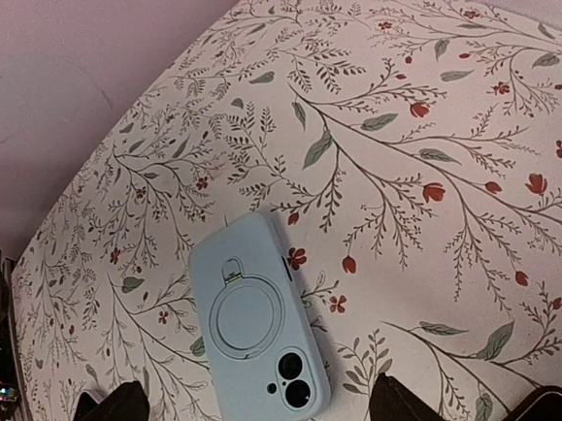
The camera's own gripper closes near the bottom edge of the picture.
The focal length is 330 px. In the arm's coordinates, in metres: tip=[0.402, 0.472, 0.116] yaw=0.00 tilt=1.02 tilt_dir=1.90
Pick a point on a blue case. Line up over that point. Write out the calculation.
Blue case: pixel (254, 324)
Going straight down, the gripper lands at: (341, 393)
Gap right in the picture: about -0.050 m
Gap up in the picture: about 0.048 m
Picture right, in the arm's axes = (cos(yaw), sin(yaw)) = (cos(0.00), sin(0.00)) = (1.000, 0.000)
Picture up, in the arm's axes = (-sin(yaw), cos(yaw)) = (0.000, 1.000)
Move = gap right * picture right + gap up * picture up = -0.050 * (1.000, 0.000) + 0.048 * (0.000, 1.000) = (-0.050, 0.048) m
New position = tip + move = (0.402, 0.472) + (-0.050, 0.048) = (0.352, 0.520) m
Distance to move = sqrt((-0.050)^2 + 0.048^2) = 0.069 m
Lined up already (within 0.02 m)? 0.069 >= 0.02, so no
